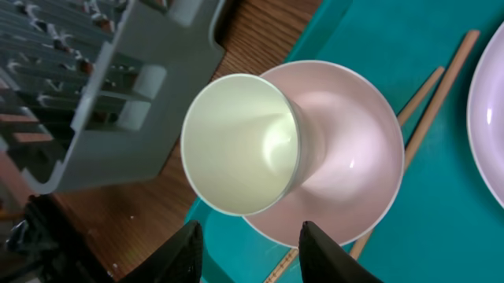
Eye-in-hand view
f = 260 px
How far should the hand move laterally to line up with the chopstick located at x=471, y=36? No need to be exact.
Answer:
6 inches right
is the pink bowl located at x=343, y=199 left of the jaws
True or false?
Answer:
false
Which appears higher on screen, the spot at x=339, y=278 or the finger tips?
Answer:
the finger tips
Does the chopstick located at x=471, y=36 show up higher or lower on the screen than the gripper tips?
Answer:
higher
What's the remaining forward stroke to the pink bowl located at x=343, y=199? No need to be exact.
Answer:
roughly 3 inches
